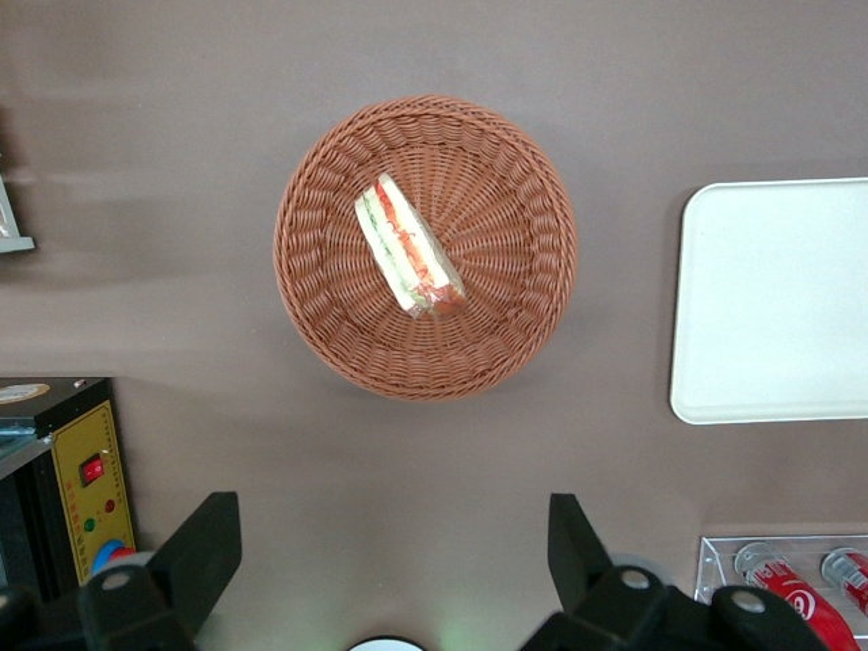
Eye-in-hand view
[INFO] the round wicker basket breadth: 28.7 centimeters
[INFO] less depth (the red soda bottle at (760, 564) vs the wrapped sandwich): the wrapped sandwich
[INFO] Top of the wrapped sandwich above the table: 13.3 centimeters
